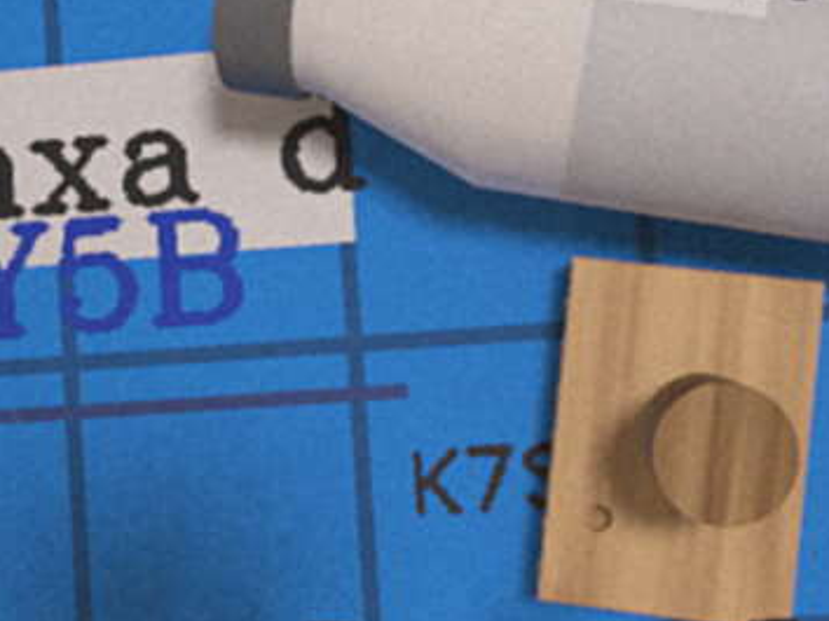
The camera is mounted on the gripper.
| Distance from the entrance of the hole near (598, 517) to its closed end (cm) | 0.3 |
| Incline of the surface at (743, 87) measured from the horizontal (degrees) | 17 |
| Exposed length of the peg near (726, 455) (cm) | 2.7 |
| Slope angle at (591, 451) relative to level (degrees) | 0 |
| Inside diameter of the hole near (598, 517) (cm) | 0.5 |
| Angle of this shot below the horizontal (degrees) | 83 |
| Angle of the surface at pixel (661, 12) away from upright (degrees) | 85 |
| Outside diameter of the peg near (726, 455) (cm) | 2.2 |
